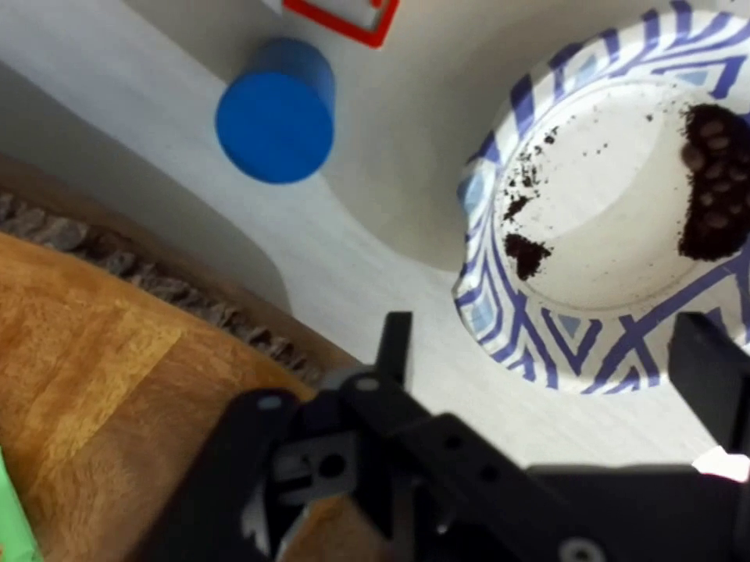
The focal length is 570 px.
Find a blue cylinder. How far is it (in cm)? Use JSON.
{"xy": [276, 102], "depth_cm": 14.8}
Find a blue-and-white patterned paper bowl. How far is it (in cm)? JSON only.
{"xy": [572, 325], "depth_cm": 25.3}
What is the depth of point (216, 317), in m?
0.183
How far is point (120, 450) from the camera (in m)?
0.252
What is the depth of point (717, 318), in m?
0.236
